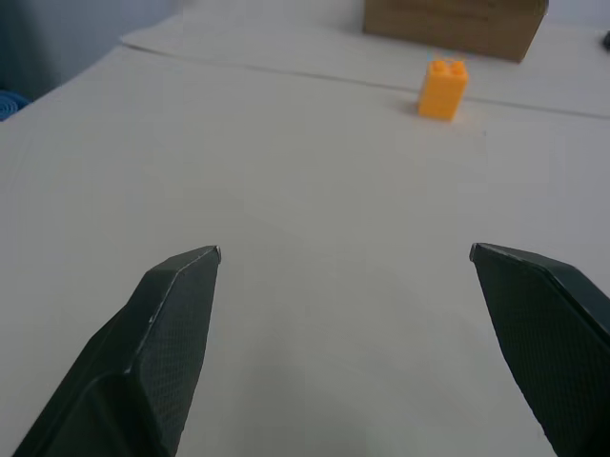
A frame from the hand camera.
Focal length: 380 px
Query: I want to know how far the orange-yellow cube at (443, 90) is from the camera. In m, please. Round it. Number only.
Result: 0.31
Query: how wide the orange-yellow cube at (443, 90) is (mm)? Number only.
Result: 33
